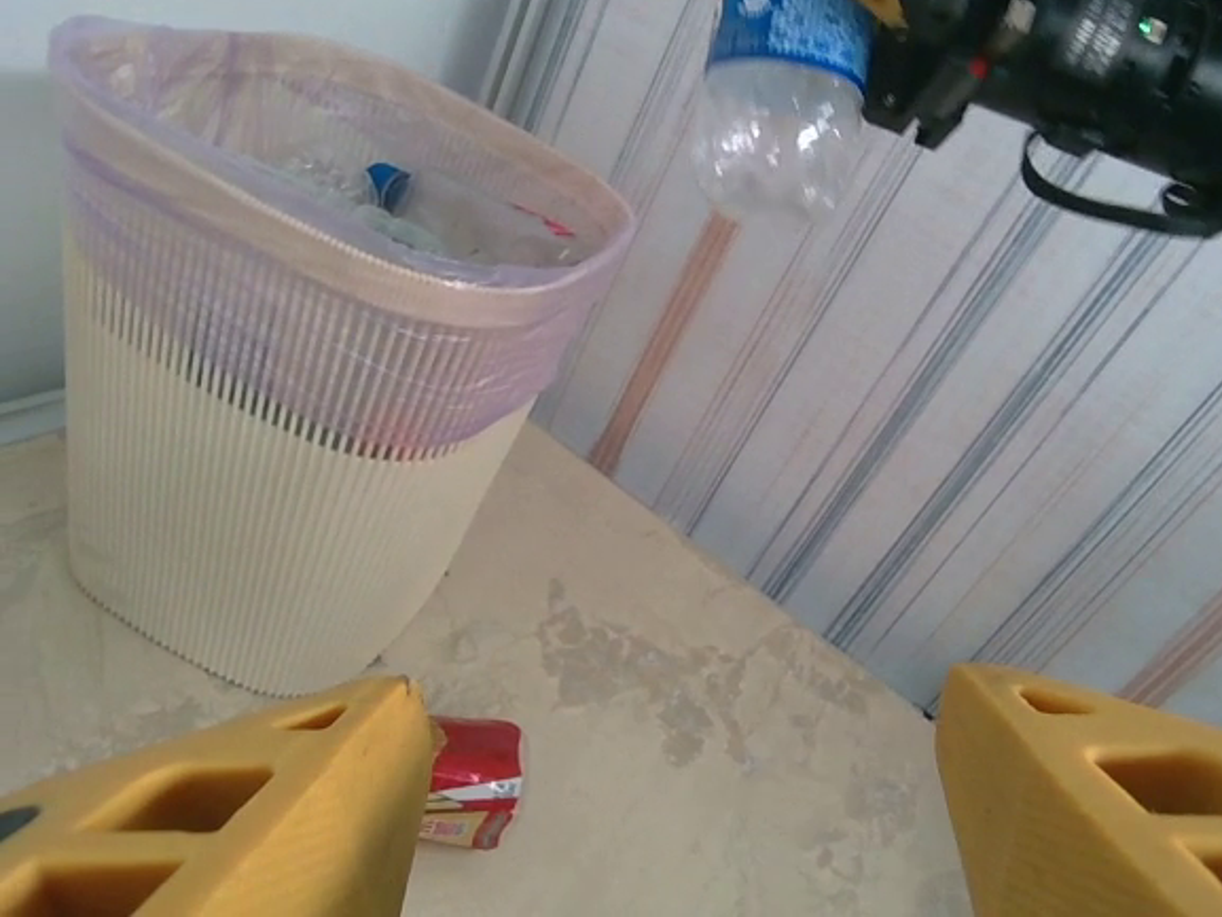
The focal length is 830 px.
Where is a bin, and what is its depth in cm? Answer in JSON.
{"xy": [299, 392], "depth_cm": 35.8}
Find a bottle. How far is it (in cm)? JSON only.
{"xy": [778, 113], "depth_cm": 28.8}
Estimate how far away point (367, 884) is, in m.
0.077
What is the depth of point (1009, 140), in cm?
63.1
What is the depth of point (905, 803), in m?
0.623
